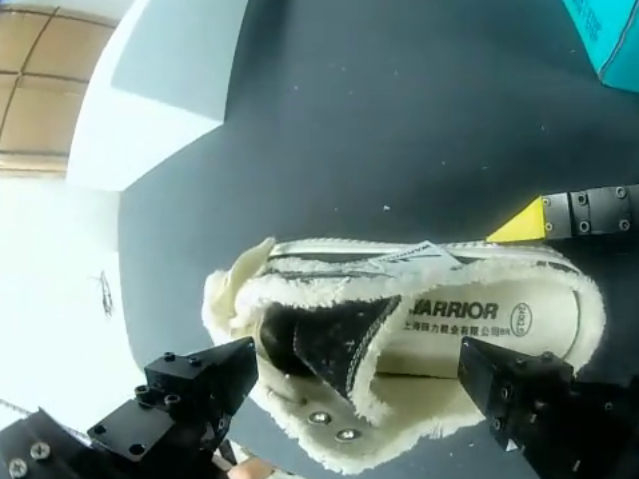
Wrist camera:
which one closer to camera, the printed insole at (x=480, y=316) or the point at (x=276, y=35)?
printed insole at (x=480, y=316)
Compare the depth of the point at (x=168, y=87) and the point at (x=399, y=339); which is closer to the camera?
point at (x=399, y=339)
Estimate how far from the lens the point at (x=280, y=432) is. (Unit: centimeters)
24.2
